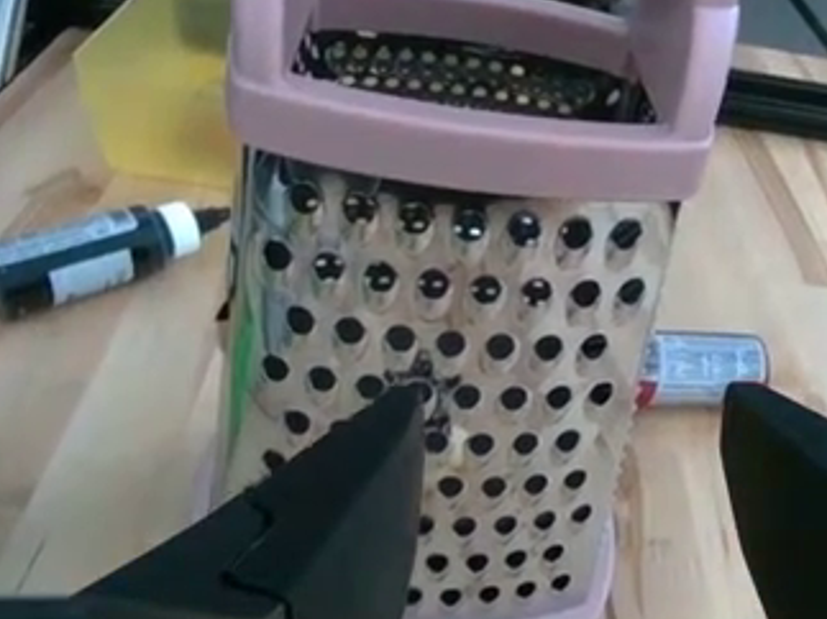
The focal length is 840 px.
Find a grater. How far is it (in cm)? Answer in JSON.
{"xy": [474, 124], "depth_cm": 17.6}
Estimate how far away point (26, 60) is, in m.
0.56
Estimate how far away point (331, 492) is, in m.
0.08
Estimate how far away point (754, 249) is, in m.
0.54
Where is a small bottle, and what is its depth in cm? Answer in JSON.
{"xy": [65, 264], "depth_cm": 37.6}
